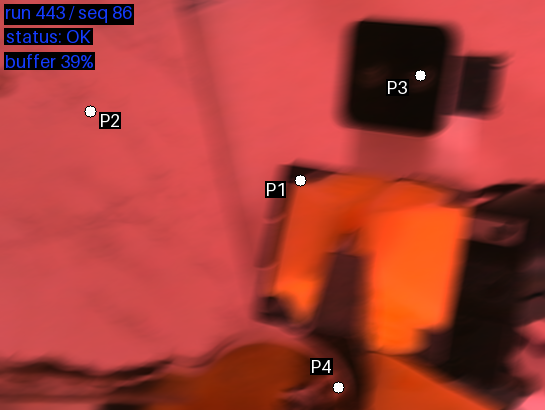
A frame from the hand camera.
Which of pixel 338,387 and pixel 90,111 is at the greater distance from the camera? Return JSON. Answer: {"estimate": "pixel 90,111"}
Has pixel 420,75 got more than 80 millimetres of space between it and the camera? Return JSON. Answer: {"estimate": true}
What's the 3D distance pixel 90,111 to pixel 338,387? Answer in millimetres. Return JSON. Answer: {"estimate_mm": 446}
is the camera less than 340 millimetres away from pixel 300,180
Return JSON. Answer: {"estimate": true}
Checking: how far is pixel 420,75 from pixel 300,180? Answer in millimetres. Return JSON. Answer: {"estimate_mm": 74}
